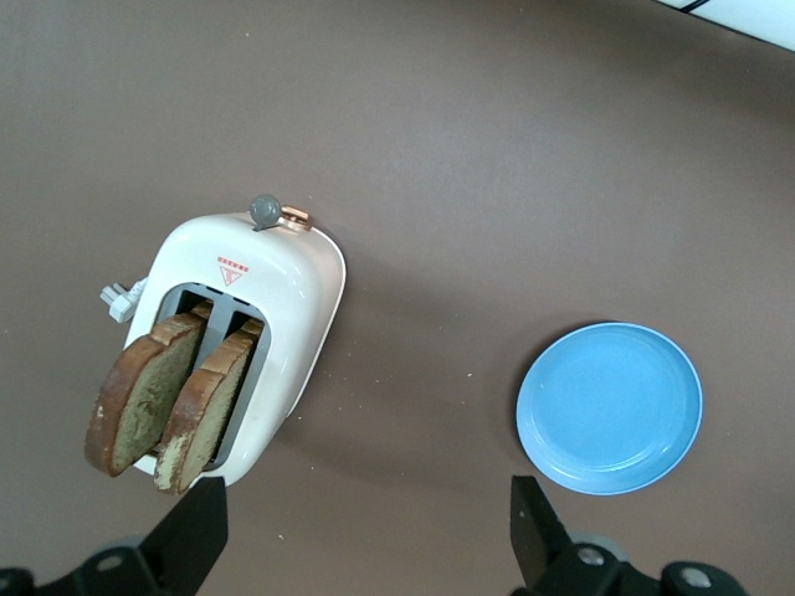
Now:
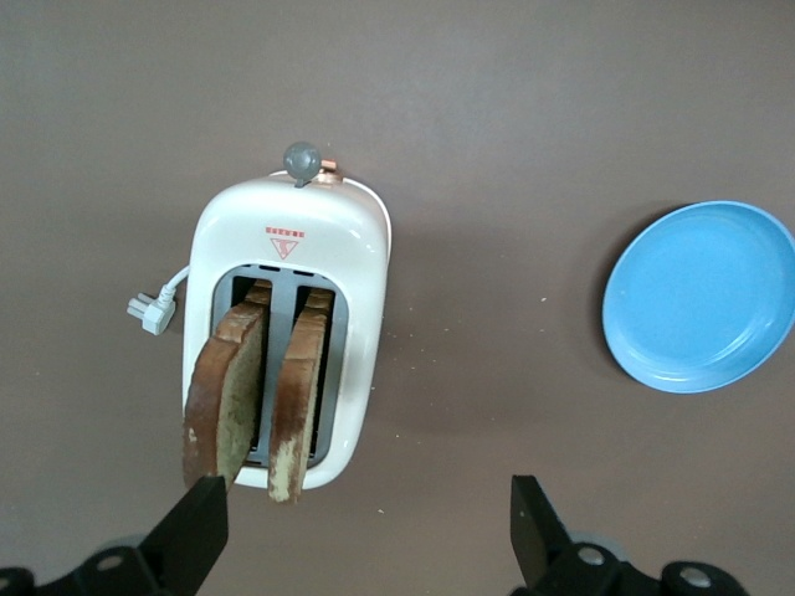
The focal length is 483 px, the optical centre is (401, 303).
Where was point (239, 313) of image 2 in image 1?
[177, 321]
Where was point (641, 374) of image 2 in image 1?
[543, 464]
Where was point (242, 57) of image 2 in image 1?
[255, 109]
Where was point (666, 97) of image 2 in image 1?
[607, 226]
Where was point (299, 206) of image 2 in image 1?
[250, 246]
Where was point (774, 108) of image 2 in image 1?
[698, 257]
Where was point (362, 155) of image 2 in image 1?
[336, 212]
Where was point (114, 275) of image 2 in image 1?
[99, 261]
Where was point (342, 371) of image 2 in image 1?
[254, 391]
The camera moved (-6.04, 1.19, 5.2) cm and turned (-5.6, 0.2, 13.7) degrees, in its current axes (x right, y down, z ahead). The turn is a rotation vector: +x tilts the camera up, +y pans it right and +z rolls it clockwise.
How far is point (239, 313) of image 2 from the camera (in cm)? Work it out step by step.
Same point in image 1: (177, 321)
Lens distortion: small
Corrected for the turn = (177, 321) rotated by (5.6, -0.2, -13.7) degrees = (181, 327)
Parallax in x = 181 - 239 = -58 px
Pixels from centre = 181 - 401 = -220 px
Depth = (focal length * move right - pixels from centre * move ahead) / parallax = (483 * (-6.04) - (-220) * 5.2) / (-58) = (-2917.32 - (-1144)) / (-58) = -1773.32 / (-58) = 30.6 cm
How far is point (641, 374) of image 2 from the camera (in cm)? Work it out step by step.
Same point in image 1: (543, 464)
Lens distortion: small
Corrected for the turn = (543, 464) rotated by (5.6, -0.2, -13.7) degrees = (566, 377)
Parallax in x = 566 - 641 = -75 px
Pixels from centre = 566 - 401 = 165 px
Depth = (focal length * move right - pixels from centre * move ahead) / parallax = (483 * (-6.04) - 165 * 5.2) / (-75) = (-2917.32 - 858) / (-75) = -3775.32 / (-75) = 50.3 cm
